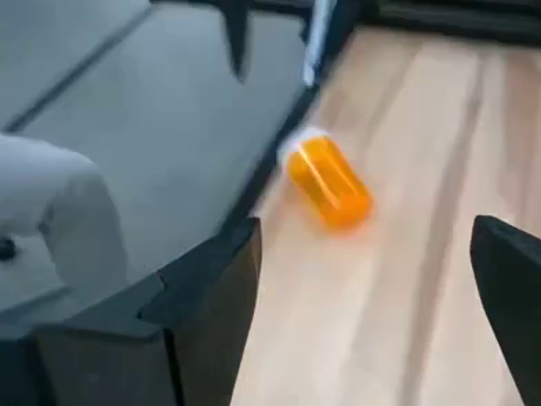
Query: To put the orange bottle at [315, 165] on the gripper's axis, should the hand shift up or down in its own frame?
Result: down
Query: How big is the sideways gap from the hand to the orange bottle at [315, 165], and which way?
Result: 1.8 centimeters left
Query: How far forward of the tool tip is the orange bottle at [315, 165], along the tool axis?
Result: 19.3 centimeters
